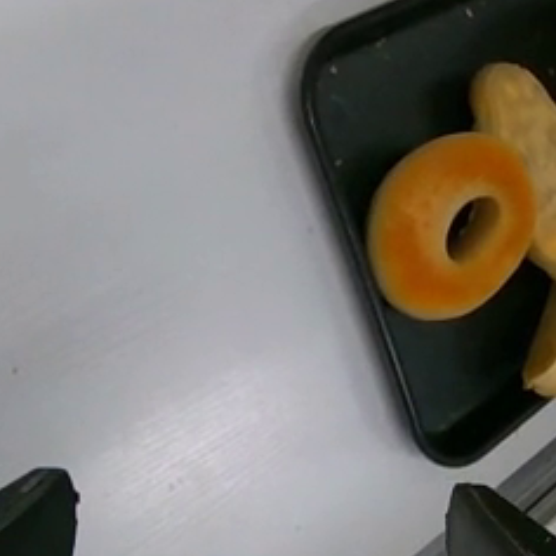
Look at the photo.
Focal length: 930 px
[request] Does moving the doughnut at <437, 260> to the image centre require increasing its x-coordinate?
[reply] No.
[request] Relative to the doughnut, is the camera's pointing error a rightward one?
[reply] No.
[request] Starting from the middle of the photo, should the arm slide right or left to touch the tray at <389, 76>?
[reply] Right.
